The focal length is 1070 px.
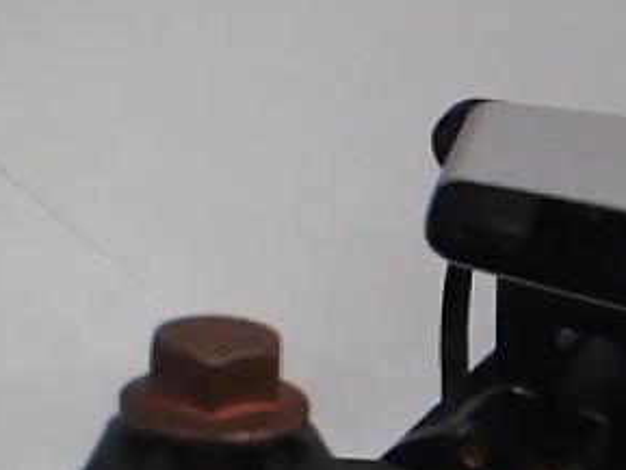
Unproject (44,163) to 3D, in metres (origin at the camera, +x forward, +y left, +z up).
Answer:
(0.791, 0.203, 0.054)

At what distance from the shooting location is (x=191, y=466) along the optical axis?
4.00 inches

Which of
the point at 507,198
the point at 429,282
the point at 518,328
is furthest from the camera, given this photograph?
the point at 429,282

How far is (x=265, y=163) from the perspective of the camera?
0.743 meters

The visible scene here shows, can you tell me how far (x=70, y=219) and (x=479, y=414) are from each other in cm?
63.2

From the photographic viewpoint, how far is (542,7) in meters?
0.657

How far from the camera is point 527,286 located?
20.9 centimetres

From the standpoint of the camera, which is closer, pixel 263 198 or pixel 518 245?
pixel 518 245

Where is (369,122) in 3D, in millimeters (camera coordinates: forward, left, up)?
(712, -37, 75)

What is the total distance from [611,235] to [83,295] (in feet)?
1.997

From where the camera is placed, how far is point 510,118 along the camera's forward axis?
18.6cm

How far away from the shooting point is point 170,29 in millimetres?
729

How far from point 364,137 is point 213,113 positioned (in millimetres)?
108

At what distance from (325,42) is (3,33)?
0.245m

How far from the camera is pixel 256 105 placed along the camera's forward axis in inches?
28.73

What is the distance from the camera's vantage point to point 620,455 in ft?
0.657

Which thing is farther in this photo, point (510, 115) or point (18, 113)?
point (18, 113)

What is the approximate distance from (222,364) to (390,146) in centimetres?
61.7

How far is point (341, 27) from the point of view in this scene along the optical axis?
69.5 cm

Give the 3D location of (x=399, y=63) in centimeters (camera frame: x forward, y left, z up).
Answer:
(69.3, -5.5, 11.0)

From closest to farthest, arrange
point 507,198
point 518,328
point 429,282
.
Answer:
1. point 507,198
2. point 518,328
3. point 429,282
